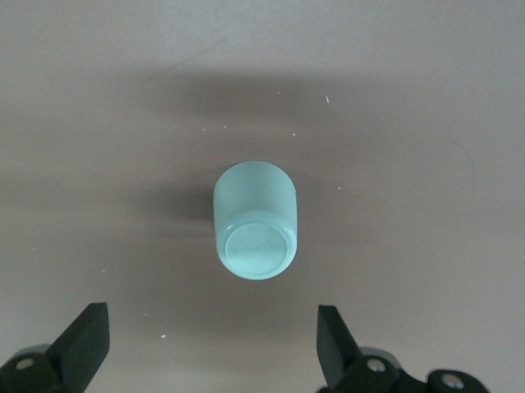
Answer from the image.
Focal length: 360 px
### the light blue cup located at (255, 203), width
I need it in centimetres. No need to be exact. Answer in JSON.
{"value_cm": 6}

